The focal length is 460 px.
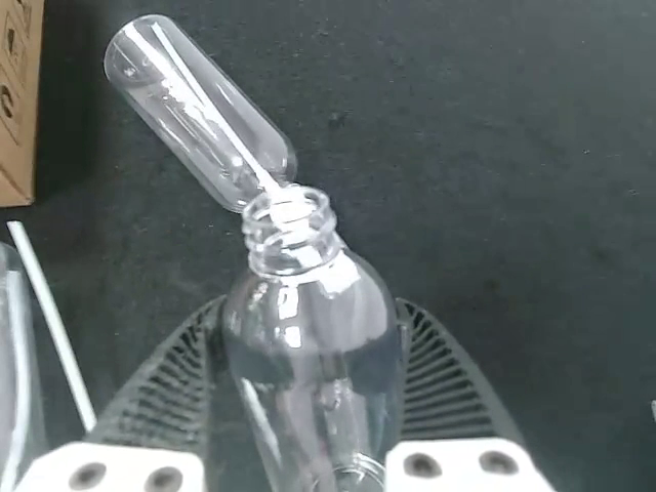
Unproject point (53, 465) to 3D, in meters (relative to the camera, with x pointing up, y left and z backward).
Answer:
(-0.037, 0.044, -0.076)

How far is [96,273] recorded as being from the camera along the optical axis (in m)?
0.188

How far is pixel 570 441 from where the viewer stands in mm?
183

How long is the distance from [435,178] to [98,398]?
0.171 meters

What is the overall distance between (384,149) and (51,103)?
0.525 feet

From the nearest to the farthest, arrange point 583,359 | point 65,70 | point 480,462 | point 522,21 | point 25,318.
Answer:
point 480,462
point 25,318
point 583,359
point 65,70
point 522,21

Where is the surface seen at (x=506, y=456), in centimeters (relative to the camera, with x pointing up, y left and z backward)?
(-3.6, -3.1, -7.8)

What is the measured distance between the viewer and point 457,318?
0.198 metres

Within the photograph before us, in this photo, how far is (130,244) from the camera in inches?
7.69

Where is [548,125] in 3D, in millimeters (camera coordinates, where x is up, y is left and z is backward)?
(61, -120, -247)

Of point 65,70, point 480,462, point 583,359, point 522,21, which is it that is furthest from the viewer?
point 522,21

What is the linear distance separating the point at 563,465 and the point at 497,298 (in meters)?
0.068

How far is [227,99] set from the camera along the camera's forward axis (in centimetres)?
20.0

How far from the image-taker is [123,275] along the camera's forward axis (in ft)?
0.622

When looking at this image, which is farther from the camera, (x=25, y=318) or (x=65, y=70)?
(x=65, y=70)

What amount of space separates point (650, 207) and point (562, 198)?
4.6 centimetres

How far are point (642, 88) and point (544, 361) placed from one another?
0.177 m

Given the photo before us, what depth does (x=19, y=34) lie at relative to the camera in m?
0.200

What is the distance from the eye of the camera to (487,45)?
0.266 m

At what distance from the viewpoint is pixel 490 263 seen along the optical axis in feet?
0.690

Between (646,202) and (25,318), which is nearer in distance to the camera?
(25,318)

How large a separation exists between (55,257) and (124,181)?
0.043 metres

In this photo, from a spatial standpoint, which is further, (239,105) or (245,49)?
(245,49)
